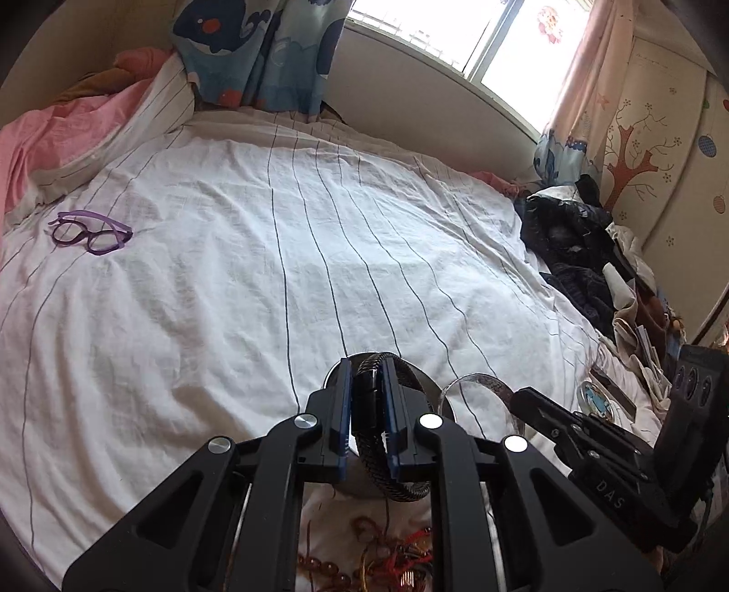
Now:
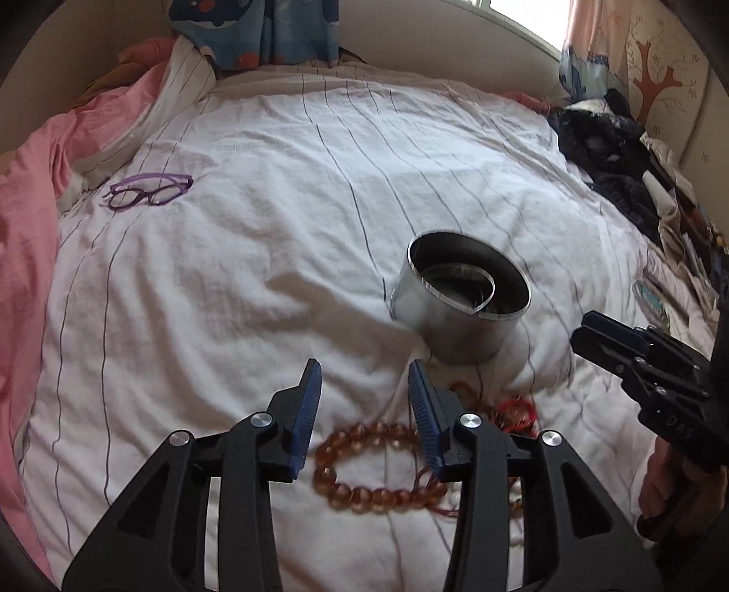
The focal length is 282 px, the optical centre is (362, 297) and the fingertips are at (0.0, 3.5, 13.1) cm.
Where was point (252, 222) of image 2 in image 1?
[171, 310]
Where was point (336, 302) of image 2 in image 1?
[237, 429]
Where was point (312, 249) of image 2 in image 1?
[224, 359]
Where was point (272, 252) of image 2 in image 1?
[183, 355]
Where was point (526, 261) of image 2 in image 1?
[461, 379]
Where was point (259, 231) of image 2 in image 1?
[176, 325]
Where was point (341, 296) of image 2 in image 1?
[243, 423]
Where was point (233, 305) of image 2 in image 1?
[139, 408]
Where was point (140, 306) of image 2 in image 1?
[56, 379]
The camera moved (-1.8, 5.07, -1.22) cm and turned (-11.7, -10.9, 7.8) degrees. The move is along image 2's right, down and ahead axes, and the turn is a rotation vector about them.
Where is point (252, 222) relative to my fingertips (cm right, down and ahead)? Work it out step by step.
Same point in image 1: (171, 310)
Lens distortion: too large to triangulate
Estimated depth ≈ 21.5 cm
Right of the camera ≈ -9.1 cm
Down from the camera ≈ -6.2 cm
Offset = (right, down, depth) − fingertips = (-9.1, -6.2, 21.5) − (0.0, 3.5, 13.1) = (-9.1, -9.7, 8.4) cm
Would closing now pinch that exact spot? no
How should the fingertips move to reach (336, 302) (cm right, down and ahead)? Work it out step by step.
Same point in image 1: (237, 429)
Lens distortion: too large to triangulate
Estimated depth ≈ 17.9 cm
Right of the camera = (x − centre x) × depth ÷ focal length = (336 − 362) × 17.9 ÷ 282 = -1.7 cm
Down from the camera = (y − centre y) × depth ÷ focal length = (302 − 297) × 17.9 ÷ 282 = 0.3 cm
Offset = (right, down, depth) − fingertips = (-1.7, 0.3, 17.9) − (0.0, 3.5, 13.1) = (-1.7, -3.2, 4.8) cm
Would closing now pinch that exact spot? no
